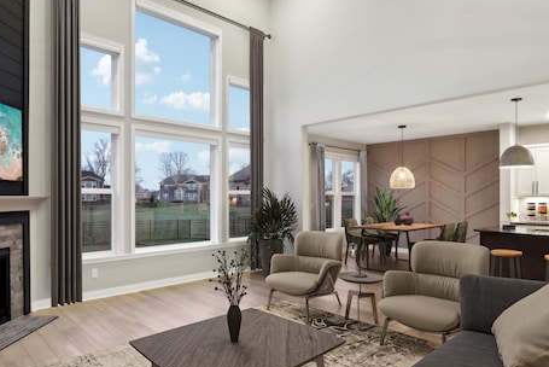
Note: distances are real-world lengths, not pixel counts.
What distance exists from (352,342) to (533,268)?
3.22 metres

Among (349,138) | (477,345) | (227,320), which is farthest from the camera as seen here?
(349,138)

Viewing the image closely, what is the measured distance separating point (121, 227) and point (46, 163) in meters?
1.23

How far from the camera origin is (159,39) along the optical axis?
5.80 m

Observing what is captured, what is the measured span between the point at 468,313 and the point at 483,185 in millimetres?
6066

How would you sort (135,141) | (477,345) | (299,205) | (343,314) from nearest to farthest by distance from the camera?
(477,345), (343,314), (135,141), (299,205)

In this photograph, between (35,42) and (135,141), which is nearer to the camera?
(35,42)

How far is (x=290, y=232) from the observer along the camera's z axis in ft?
21.4

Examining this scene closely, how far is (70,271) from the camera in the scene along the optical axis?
4358 millimetres

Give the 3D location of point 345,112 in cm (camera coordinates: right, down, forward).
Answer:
(113, -112, 600)

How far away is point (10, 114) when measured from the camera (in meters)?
3.94

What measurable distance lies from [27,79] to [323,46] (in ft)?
14.5

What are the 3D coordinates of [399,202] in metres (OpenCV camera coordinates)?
(3.00, 0.47, 8.90)

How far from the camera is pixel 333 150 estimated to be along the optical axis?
862 cm

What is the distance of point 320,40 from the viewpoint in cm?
644

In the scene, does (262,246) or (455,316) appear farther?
(262,246)

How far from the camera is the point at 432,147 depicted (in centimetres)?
841

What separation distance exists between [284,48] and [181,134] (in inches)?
107

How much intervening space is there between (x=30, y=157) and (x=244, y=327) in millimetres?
3420

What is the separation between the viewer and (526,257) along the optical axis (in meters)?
5.00

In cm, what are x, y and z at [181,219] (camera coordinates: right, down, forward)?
(-153, 59, 590)

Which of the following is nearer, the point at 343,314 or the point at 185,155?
the point at 343,314

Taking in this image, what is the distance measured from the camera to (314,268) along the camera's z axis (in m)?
4.30
